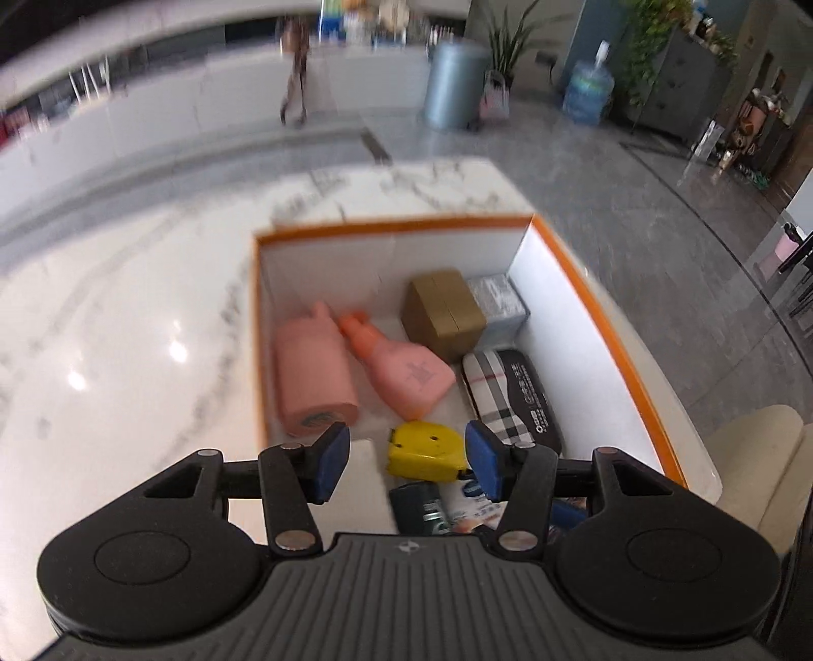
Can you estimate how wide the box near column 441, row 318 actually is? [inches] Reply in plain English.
The width across the box near column 441, row 318 works out to 2.6 in.
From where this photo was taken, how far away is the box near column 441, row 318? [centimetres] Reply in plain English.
In camera coordinates, the box near column 441, row 318 has a depth of 27.9 cm.
